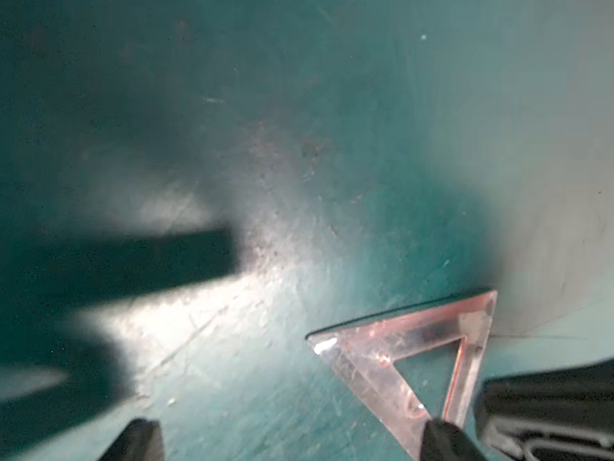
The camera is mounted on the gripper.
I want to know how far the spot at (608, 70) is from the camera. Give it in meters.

0.171 meters.

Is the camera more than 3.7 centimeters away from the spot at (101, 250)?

Yes.

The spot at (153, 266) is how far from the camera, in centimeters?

9.8 centimeters.

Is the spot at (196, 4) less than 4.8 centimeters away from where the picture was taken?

No.

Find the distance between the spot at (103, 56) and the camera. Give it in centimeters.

7.9 centimeters.

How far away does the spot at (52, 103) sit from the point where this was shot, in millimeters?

77 millimeters.

